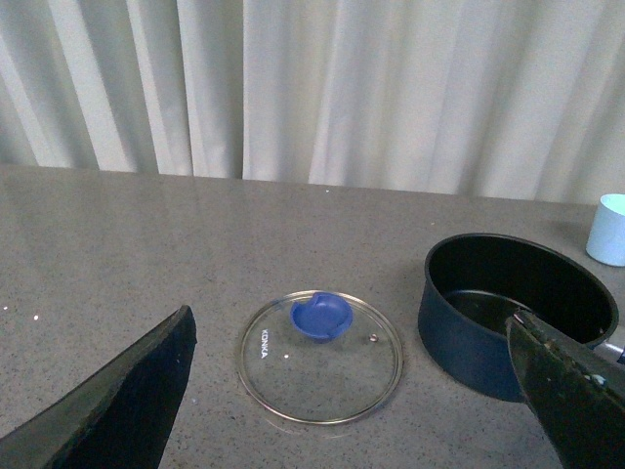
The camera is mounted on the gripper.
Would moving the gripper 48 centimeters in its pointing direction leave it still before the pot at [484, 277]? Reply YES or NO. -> NO.
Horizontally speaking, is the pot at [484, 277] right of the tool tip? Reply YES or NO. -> YES.
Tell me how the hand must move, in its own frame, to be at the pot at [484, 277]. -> Right 20.0 centimeters, then down 20.3 centimeters, then forward 30.3 centimeters.
